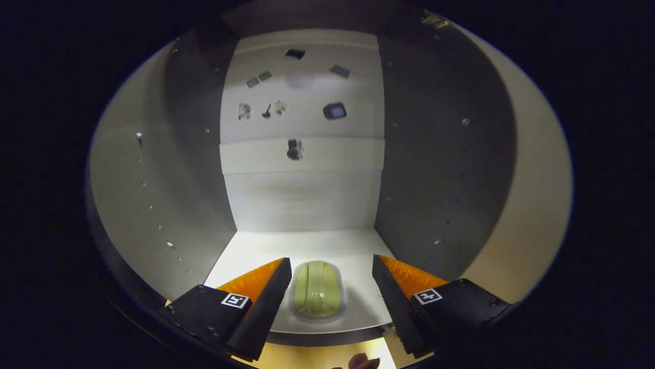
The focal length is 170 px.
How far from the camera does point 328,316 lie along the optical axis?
15.3cm

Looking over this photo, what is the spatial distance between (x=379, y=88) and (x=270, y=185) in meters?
0.32

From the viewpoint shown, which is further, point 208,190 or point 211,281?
point 208,190

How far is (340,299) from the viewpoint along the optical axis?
0.19 m

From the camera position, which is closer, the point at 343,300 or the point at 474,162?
the point at 474,162

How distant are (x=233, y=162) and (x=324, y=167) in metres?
0.19

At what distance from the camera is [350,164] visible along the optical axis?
0.33 m

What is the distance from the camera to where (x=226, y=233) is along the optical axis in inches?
11.73

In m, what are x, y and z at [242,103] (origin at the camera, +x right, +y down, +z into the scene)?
(-0.178, -0.201, 0.258)

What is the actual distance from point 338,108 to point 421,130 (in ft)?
0.55

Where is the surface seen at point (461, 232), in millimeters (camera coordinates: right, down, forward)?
(136, 50, 132)

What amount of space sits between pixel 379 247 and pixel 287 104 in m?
0.37

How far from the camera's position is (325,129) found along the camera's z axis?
29.9 centimetres

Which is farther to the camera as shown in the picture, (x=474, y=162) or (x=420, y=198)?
(x=420, y=198)

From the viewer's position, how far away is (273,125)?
28.5cm

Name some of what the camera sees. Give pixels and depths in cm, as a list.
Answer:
- open white cabinet (302, 200): 34.3 cm
- back wall (302, 102): 27.6 cm
- cabinet floor (306, 246): 31.7 cm

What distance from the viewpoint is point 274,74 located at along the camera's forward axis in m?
0.24

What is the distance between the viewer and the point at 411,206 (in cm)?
23.8
